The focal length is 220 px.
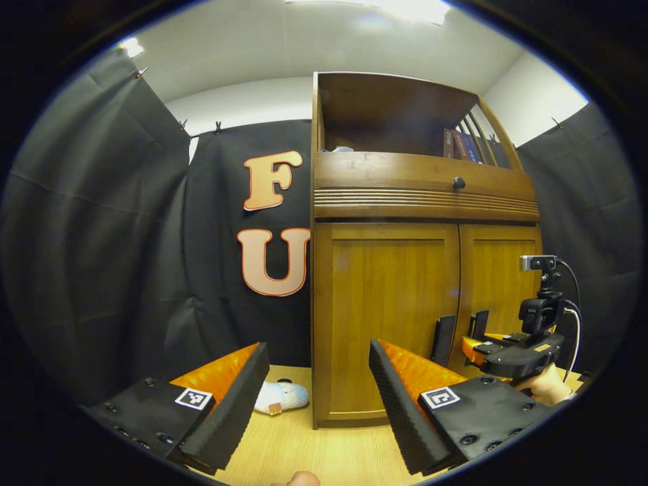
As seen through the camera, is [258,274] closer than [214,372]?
No

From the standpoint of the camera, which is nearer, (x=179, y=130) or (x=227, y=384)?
(x=227, y=384)

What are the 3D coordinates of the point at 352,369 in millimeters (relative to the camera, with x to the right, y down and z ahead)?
(58, 271, 342)

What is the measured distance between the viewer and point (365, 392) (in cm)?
33.7

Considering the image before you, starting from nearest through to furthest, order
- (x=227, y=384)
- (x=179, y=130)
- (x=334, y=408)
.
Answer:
(x=227, y=384) < (x=334, y=408) < (x=179, y=130)

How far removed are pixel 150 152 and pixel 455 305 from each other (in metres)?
1.175

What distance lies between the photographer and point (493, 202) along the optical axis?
337 mm

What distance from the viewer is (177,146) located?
0.809 metres

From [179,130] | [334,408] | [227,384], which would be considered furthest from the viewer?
[179,130]

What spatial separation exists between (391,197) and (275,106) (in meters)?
1.190

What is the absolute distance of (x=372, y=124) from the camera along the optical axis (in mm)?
758

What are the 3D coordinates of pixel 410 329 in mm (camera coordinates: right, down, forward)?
(160, 177, 345)

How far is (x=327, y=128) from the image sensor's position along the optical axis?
0.805 meters

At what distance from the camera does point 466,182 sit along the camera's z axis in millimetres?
349

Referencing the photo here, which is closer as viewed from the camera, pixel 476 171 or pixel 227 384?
pixel 227 384

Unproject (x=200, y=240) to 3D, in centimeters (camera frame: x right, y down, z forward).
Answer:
(-56.3, -1.5, 87.6)

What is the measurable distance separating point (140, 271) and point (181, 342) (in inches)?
15.03

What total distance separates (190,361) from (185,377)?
0.935 meters

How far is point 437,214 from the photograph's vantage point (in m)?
0.343

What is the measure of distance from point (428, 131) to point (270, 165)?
744 mm

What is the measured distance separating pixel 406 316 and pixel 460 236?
19.7 centimetres

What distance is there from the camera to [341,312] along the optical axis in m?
0.353

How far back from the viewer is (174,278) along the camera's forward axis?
741mm
